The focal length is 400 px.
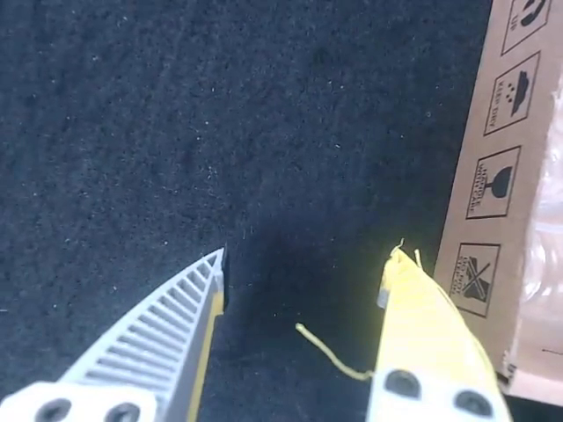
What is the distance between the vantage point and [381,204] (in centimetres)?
15.9

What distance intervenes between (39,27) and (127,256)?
92 mm

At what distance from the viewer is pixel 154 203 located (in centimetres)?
15.1

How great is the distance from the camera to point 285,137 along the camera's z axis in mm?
158

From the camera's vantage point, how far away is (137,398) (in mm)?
71

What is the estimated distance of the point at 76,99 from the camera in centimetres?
15.0

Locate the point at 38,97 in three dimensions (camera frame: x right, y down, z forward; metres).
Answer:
(-0.086, -0.040, 0.149)

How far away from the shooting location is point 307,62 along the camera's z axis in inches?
6.33

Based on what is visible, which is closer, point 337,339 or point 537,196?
point 537,196

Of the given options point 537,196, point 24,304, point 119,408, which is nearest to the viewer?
point 119,408

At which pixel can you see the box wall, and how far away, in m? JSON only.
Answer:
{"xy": [501, 176], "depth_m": 0.134}

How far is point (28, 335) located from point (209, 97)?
109mm

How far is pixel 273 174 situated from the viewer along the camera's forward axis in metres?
0.156

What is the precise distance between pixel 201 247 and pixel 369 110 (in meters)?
0.086

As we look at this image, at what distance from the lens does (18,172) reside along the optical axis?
0.147m

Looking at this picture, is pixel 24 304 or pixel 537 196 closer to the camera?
pixel 537 196

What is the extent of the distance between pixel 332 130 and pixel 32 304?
0.424 ft

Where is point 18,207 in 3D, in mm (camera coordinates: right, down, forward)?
(-92, 1, 146)
